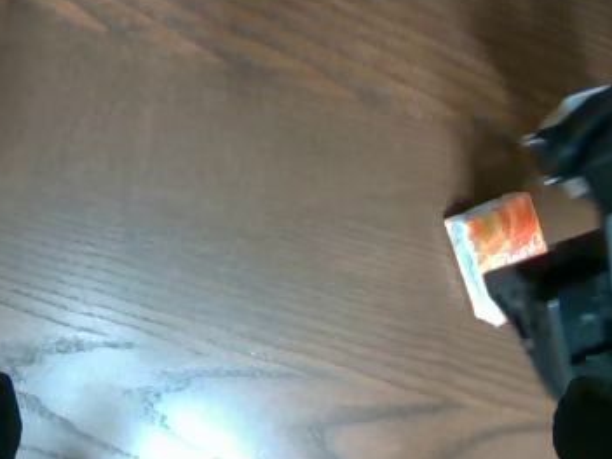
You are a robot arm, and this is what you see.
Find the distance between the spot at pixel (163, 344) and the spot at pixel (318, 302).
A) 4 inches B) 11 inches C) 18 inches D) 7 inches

A

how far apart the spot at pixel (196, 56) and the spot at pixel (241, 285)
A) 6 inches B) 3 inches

A

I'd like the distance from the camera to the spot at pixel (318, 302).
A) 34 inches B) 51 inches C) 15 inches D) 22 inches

C

